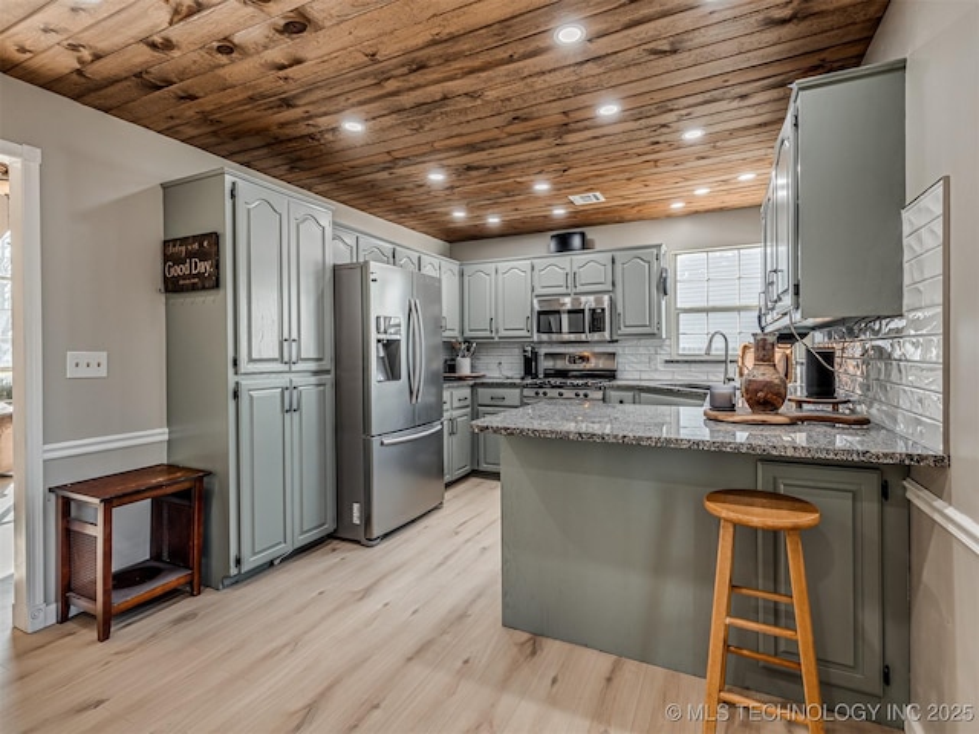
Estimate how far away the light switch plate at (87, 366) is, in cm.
256.6
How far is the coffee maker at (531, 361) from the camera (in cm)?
552.3
